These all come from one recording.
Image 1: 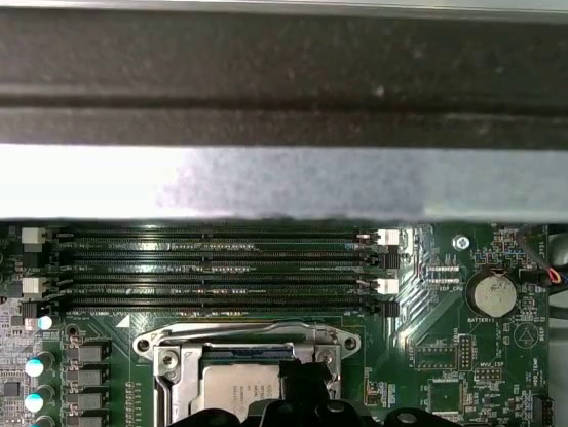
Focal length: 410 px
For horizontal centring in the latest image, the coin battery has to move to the left.
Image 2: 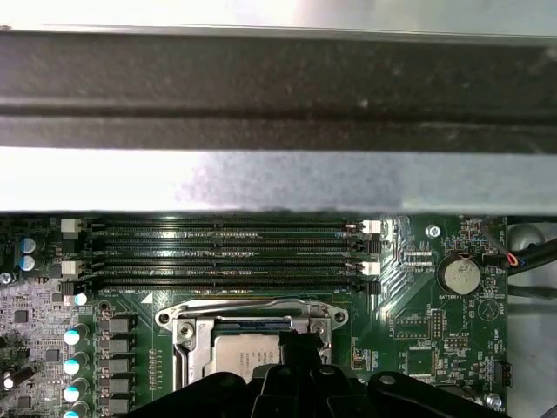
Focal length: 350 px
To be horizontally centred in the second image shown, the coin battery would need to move left.
